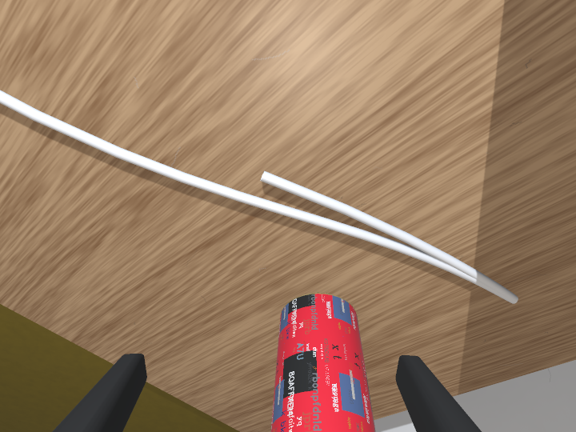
### distance camera point (13, 332)
~165.3 cm

### distance from camera to the can seen at (321, 369)?
~20.3 cm

### Can you measure the can seen at (321, 369) to point (539, 178)?
~18.1 cm

### Camera-to-point (556, 153) range?
~18.6 cm

### Distance of point (539, 178) from the lens?
~19.6 cm

### Estimate the distance from the camera to point (355, 89).
~17.2 cm

### Quick one: depth of point (171, 420)?
~213.9 cm

### I want to know how far point (110, 146) is from the camera.
~19.2 cm

